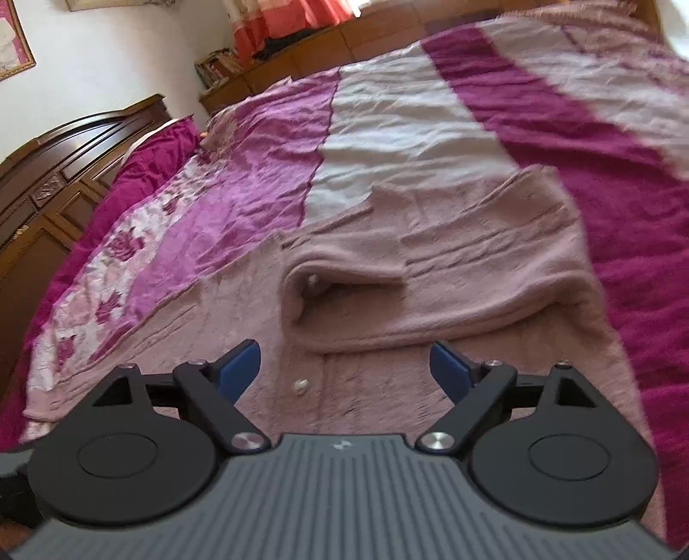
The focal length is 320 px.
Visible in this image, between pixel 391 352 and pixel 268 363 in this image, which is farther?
pixel 268 363

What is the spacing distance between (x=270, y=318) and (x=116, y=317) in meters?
0.433

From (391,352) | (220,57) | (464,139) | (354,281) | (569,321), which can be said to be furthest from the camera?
(220,57)

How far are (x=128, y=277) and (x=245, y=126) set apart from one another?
626mm

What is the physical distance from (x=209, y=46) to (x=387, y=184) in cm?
268.7

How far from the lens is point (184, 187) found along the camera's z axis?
0.959 m

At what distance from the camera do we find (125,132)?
1.343 m

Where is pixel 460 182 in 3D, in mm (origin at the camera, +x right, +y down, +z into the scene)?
(127, -93, 325)

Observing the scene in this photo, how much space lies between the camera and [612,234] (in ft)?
0.642

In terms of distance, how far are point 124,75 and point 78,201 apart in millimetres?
1065

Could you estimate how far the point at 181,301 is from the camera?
415mm

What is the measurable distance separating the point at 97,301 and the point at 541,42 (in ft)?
4.101

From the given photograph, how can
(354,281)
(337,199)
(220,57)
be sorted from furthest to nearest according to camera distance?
(220,57)
(337,199)
(354,281)

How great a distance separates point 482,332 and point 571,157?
0.779 feet

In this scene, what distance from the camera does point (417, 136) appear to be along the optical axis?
47.0cm

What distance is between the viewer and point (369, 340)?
23.2 centimetres

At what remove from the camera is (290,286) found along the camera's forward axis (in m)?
0.253

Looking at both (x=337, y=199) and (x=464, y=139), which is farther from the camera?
(x=337, y=199)

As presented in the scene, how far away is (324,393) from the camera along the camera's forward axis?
22.1 cm

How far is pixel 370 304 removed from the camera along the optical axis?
25.7cm

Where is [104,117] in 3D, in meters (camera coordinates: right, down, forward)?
(-1.243, -0.786, 1.184)

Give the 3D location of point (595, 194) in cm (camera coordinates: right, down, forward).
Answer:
(23.8, -7.0, 22.9)

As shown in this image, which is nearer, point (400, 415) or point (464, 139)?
point (400, 415)
